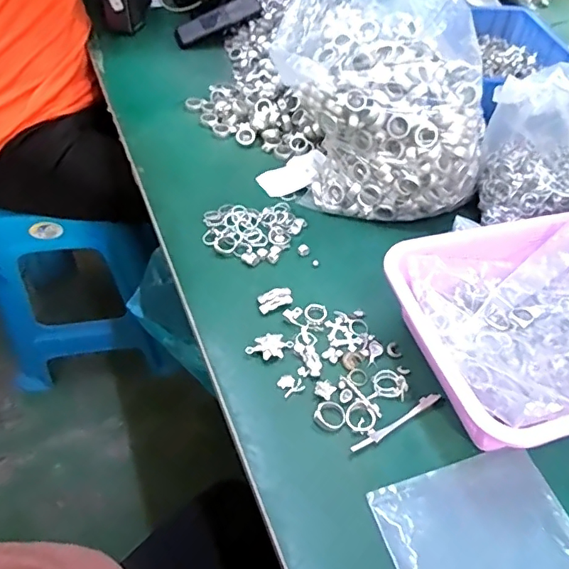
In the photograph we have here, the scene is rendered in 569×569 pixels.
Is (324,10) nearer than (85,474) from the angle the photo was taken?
Yes

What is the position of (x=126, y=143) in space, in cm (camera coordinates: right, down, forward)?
(-21.4, -19.4, 73.9)

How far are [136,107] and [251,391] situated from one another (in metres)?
0.52

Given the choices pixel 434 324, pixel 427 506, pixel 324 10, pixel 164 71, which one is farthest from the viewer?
pixel 164 71

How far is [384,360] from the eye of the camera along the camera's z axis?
494 millimetres

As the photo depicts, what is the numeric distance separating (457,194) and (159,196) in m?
0.36

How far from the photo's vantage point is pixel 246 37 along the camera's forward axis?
930mm

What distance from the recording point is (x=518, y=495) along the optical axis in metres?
0.40

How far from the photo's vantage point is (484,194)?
2.022 feet

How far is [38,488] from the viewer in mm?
1146

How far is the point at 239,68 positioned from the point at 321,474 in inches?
27.18

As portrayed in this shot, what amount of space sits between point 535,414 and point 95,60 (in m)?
0.88

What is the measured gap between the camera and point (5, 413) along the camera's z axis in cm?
124.7

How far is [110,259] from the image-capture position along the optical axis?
3.473 feet

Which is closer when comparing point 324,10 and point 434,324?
point 434,324

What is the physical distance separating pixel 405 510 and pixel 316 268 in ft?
0.90

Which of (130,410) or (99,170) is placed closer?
(99,170)

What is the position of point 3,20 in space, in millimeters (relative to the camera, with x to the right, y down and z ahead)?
(-424, -402, 841)

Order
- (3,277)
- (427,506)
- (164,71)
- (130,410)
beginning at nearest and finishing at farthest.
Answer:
(427,506), (164,71), (3,277), (130,410)

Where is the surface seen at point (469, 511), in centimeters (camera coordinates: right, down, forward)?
(14.7, 18.0, 39.5)

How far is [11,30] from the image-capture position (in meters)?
0.85

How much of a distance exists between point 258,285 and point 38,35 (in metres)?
0.63

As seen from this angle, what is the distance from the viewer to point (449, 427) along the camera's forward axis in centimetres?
45.1
